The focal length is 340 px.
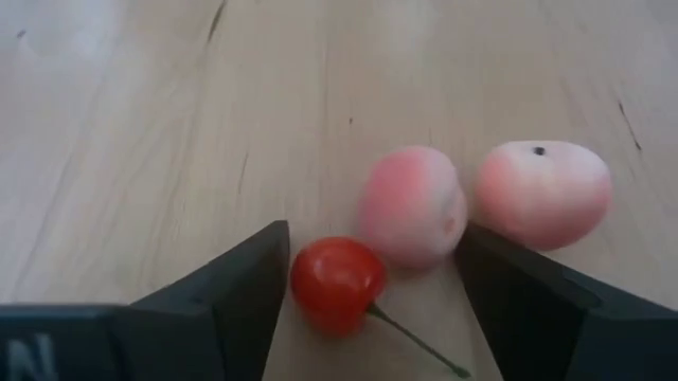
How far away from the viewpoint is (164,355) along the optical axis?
4.4cm

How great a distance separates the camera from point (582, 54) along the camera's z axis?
0.434ft

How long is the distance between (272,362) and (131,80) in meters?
0.116

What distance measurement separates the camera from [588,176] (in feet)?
0.275

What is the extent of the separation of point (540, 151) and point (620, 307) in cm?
4.2

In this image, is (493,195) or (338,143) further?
(338,143)

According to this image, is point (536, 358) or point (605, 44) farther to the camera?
point (605, 44)

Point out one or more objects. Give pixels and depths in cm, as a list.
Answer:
- small red cherry [338,280]: 8.5 cm
- pinkish peach [411,206]: 8.5 cm

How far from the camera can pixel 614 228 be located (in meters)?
0.105

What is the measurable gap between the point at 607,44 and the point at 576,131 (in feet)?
0.150

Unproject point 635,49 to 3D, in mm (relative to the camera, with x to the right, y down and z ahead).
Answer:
(115, -54, 133)

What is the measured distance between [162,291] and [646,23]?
0.193 metres

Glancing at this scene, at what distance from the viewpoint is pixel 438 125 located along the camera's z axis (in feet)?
0.398

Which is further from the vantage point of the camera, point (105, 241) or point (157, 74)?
point (157, 74)

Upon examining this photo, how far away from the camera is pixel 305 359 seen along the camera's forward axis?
93mm

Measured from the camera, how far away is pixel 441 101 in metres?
0.125

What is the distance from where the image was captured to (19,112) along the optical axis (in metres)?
0.128

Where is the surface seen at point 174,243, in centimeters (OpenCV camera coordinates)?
(-5.1, 1.7, 10.7)
